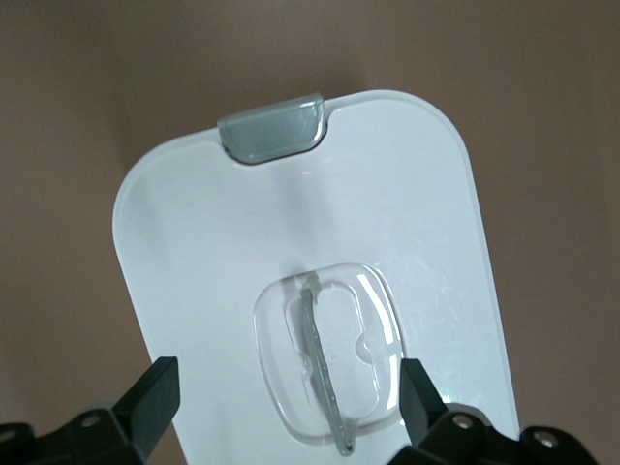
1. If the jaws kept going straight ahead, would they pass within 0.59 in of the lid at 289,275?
no
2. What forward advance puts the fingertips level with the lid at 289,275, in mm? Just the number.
84
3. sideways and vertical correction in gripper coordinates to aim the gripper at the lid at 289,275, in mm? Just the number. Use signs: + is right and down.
(-5, -30)
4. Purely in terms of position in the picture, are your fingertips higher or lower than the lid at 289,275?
lower
